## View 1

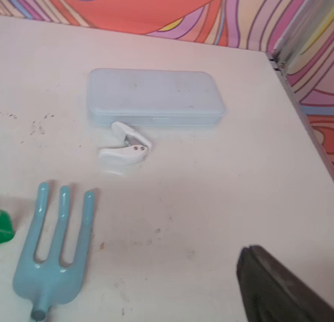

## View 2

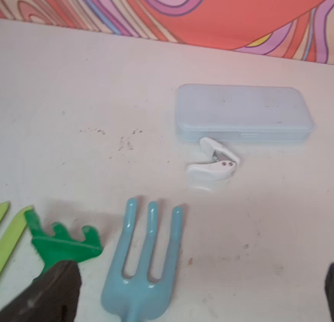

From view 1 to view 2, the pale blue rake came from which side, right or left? Left
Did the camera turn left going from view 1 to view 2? Yes
